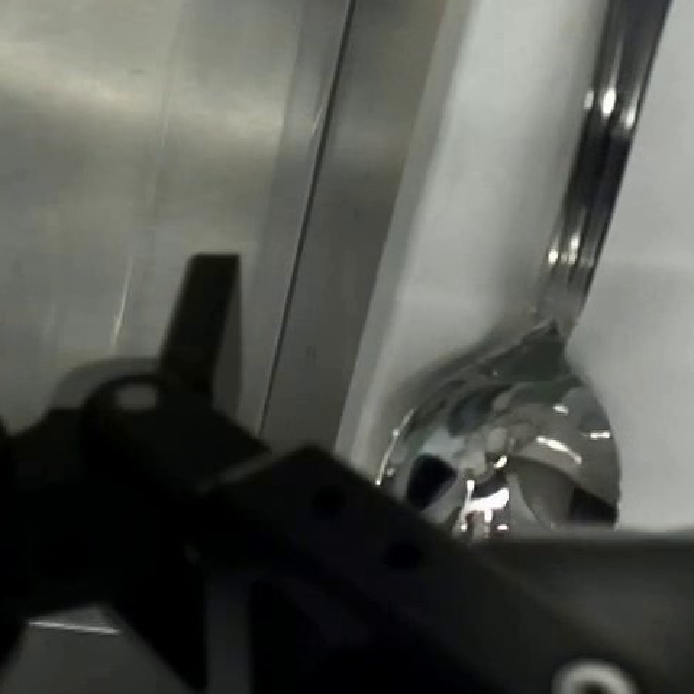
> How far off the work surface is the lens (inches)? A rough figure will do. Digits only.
7
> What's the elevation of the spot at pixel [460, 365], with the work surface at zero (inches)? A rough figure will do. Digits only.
0
